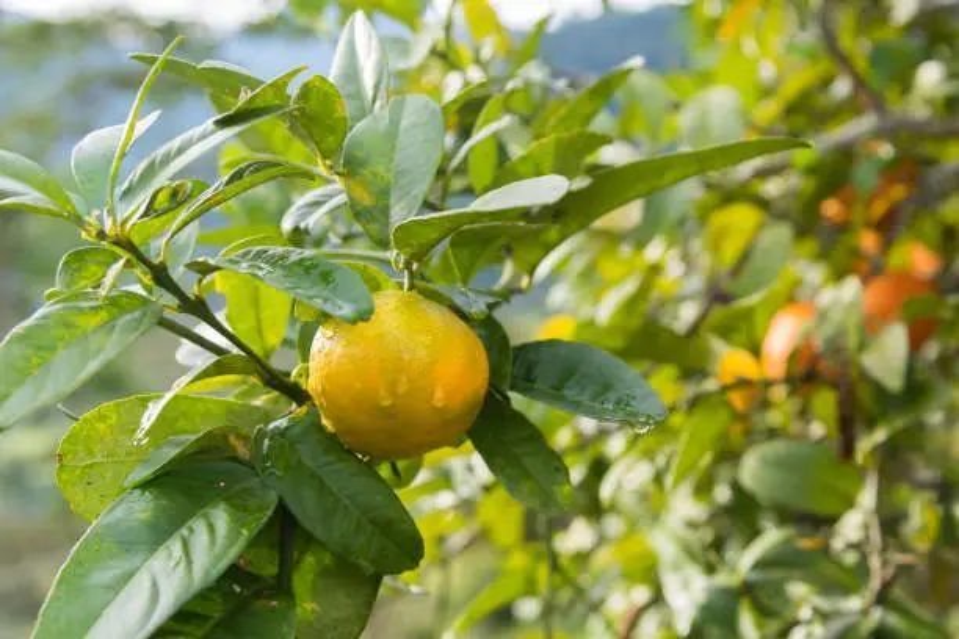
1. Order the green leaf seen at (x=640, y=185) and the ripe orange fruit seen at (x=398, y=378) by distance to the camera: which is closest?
the ripe orange fruit
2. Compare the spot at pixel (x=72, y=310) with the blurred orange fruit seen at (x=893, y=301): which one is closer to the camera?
the spot at pixel (x=72, y=310)
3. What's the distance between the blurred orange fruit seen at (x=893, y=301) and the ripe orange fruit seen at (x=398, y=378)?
567 mm
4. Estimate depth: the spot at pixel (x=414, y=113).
607 mm
